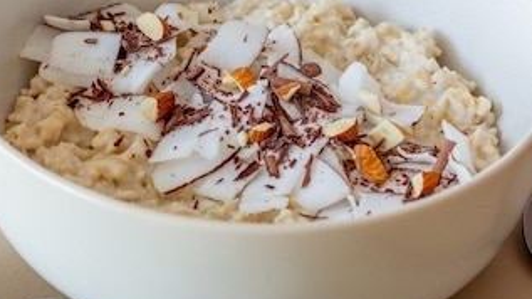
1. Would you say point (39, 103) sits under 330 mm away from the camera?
No
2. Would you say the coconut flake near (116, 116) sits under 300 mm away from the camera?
No
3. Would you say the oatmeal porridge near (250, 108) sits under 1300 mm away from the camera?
Yes
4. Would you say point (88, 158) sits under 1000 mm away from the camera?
Yes
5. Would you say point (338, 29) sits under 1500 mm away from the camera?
Yes
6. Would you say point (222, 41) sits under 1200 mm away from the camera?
Yes
